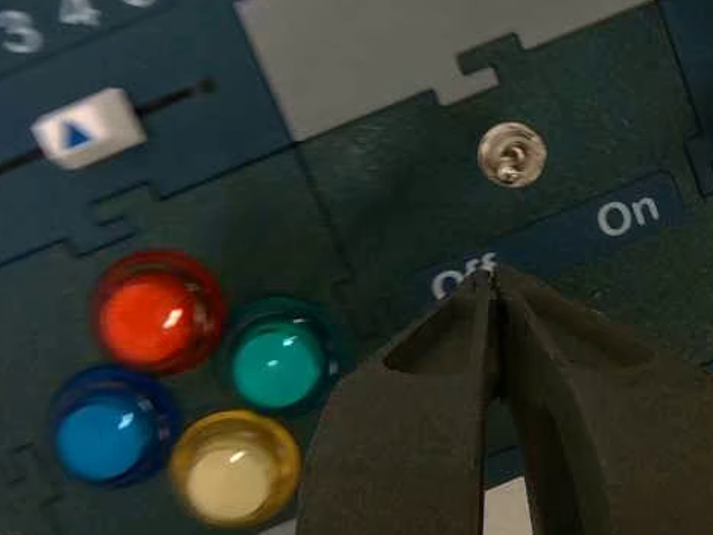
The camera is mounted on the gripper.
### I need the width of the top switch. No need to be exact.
Around 2 centimetres.

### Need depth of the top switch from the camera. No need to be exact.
Around 17 centimetres.

